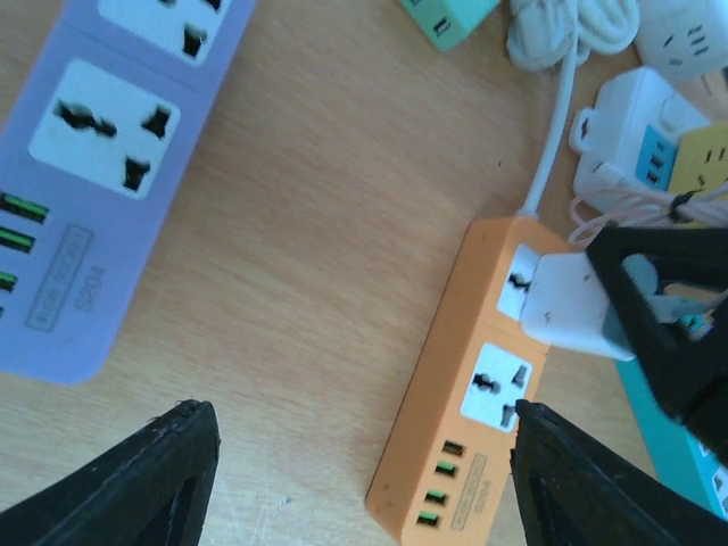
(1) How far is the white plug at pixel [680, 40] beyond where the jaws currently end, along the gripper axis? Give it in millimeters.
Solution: 232
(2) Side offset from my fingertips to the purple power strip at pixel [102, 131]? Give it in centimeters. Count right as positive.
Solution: -8.2
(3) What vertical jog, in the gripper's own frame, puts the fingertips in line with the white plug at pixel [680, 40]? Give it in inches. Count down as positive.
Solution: -3.2
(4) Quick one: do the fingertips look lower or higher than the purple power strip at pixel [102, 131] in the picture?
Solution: lower
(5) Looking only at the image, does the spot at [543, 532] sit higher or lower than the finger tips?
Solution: lower
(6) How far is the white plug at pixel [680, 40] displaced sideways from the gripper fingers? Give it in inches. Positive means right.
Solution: +7.4
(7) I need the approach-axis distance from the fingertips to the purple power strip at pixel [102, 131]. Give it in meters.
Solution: 0.070
